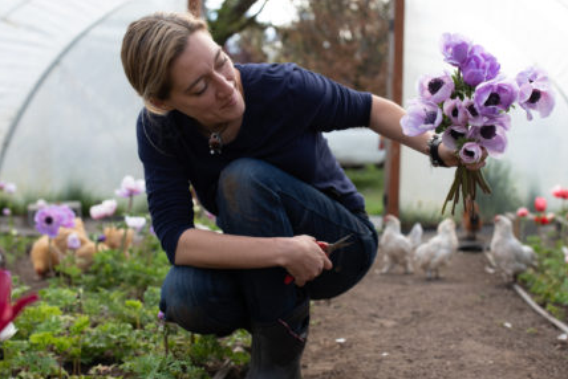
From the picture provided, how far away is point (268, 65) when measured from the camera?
2.28 meters

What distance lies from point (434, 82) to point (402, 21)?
482 cm

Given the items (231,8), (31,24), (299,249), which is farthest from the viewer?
(231,8)

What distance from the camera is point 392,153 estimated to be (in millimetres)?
6513

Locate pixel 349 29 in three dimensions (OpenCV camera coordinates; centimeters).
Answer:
(93, -227, 999)

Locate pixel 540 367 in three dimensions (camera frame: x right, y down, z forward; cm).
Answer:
(105, 73, 288)

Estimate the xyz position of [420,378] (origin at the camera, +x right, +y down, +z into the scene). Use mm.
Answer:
(525, 730, 2719)

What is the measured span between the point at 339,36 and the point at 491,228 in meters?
4.37

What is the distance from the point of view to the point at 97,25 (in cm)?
672

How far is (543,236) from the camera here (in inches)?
226

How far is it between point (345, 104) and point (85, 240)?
2669mm

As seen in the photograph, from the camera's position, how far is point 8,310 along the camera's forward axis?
981 millimetres

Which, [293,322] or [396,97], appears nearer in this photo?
[293,322]

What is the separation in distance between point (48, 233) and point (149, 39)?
176 cm

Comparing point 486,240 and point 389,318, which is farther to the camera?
point 486,240

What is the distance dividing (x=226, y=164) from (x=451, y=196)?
0.75 meters

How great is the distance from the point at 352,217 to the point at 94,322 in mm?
1515

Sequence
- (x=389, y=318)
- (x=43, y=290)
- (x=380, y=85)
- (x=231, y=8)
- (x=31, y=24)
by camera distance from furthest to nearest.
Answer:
1. (x=380, y=85)
2. (x=231, y=8)
3. (x=31, y=24)
4. (x=389, y=318)
5. (x=43, y=290)

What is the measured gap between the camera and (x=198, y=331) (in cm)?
236

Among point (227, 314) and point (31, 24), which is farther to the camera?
point (31, 24)

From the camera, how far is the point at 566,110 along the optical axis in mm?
6432

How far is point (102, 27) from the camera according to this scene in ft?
22.1

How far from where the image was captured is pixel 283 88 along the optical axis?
2239 millimetres
